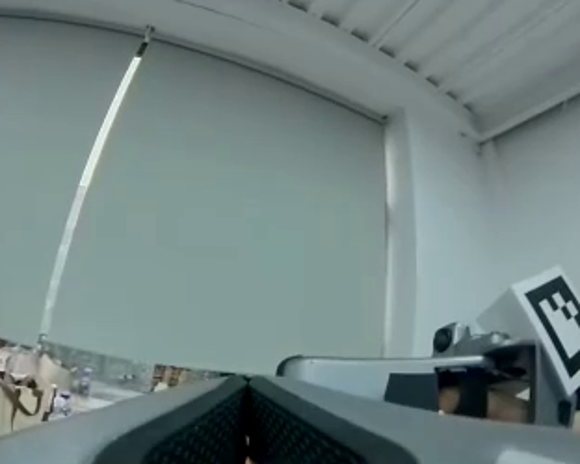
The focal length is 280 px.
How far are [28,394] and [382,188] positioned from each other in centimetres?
224.2

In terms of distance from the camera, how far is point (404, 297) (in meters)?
1.61

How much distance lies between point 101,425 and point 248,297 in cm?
129.1

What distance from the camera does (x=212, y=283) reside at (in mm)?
1251

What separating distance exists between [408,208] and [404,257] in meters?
0.31

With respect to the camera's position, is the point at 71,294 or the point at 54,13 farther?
the point at 54,13

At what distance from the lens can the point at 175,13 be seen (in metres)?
1.36

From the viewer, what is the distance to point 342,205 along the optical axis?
5.640ft

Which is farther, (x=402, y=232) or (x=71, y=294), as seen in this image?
(x=402, y=232)

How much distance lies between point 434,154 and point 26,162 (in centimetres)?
251.3

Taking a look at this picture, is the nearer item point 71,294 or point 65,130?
point 71,294

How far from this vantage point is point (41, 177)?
3.259 ft

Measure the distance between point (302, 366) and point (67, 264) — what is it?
127.3cm

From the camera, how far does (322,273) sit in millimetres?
1533

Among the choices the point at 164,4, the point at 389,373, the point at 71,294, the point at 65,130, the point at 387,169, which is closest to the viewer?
the point at 389,373

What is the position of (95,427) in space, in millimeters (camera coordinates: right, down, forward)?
(-49, 53, 54)

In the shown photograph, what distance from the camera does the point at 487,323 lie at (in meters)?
0.16

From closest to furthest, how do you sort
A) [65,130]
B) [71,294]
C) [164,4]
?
[71,294] < [65,130] < [164,4]

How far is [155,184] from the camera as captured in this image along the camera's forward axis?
1.24 m

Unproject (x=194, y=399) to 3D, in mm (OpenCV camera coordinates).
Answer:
(-30, 56, 81)

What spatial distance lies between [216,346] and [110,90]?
57.03 inches

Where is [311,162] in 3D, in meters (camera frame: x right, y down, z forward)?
(0.133, -0.421, 1.691)

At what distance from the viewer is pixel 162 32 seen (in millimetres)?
1449
